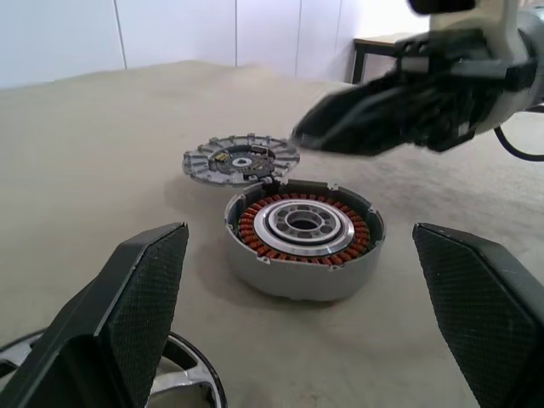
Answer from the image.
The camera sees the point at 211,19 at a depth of 872 mm.
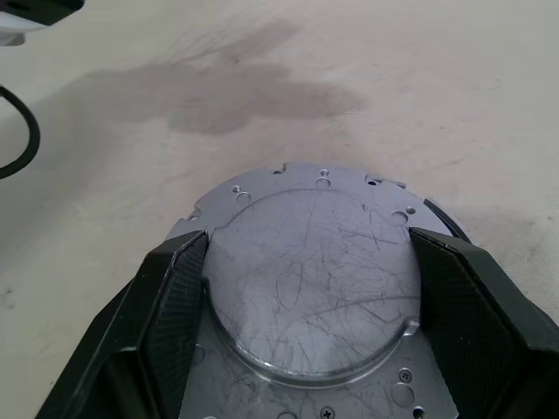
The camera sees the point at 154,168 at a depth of 180 mm.
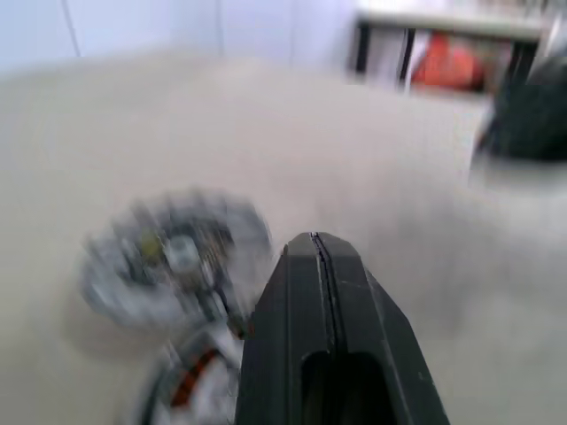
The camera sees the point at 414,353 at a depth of 64 mm.
